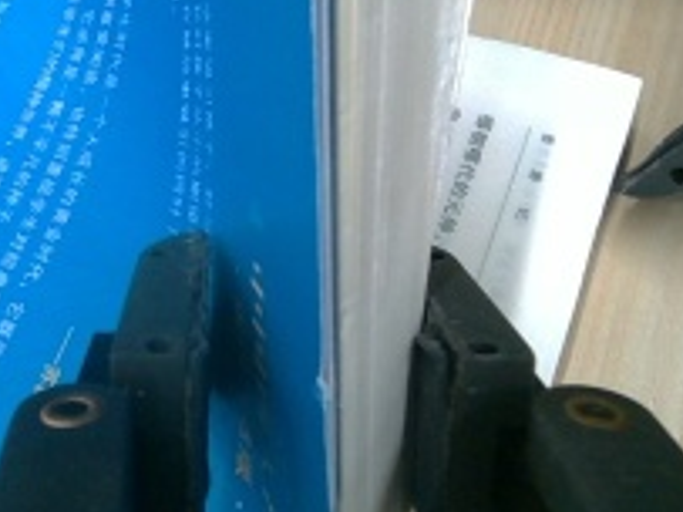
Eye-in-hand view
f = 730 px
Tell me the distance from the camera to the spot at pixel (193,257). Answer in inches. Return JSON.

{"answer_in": 4.0}

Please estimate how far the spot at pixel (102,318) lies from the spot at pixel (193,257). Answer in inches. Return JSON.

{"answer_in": 2.0}

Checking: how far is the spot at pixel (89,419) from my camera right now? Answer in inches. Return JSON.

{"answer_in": 2.6}

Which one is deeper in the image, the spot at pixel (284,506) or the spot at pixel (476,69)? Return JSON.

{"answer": "spot at pixel (476,69)"}

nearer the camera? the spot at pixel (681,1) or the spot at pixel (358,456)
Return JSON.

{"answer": "spot at pixel (358,456)"}

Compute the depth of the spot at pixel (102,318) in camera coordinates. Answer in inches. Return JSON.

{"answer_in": 5.6}

